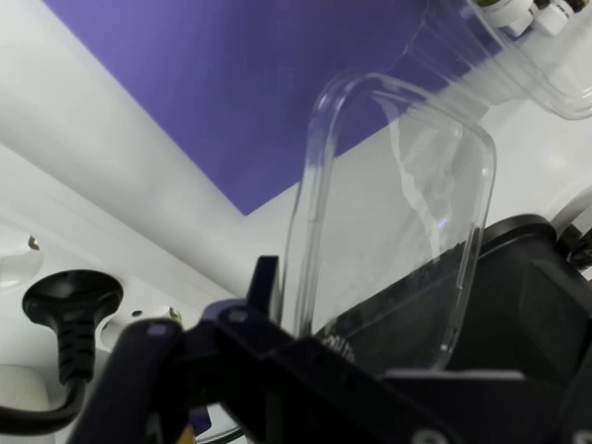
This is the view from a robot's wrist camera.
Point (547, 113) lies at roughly 32 cm from the camera.
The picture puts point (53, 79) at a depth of 18 cm.
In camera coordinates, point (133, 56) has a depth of 19 cm.
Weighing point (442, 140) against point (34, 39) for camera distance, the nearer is point (34, 39).
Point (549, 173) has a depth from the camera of 37 cm.
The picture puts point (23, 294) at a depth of 20 cm.
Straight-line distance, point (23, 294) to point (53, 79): 9 cm.
